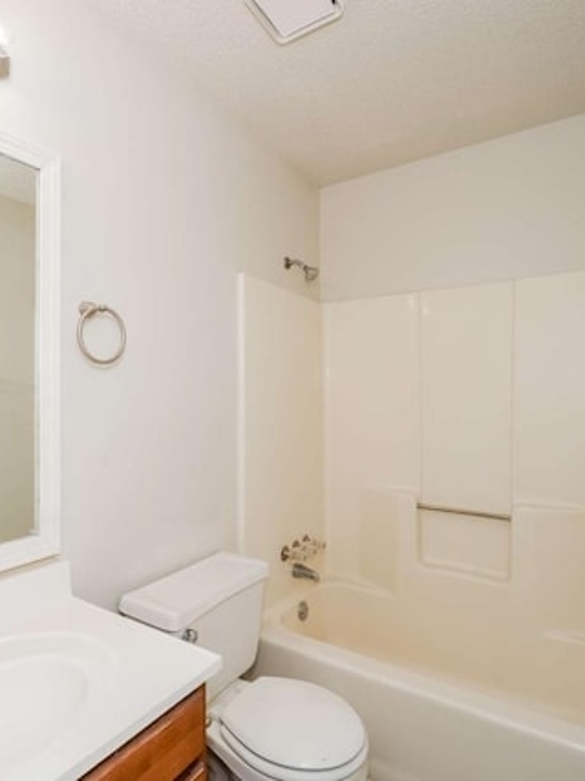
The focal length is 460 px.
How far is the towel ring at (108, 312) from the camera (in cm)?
130.0
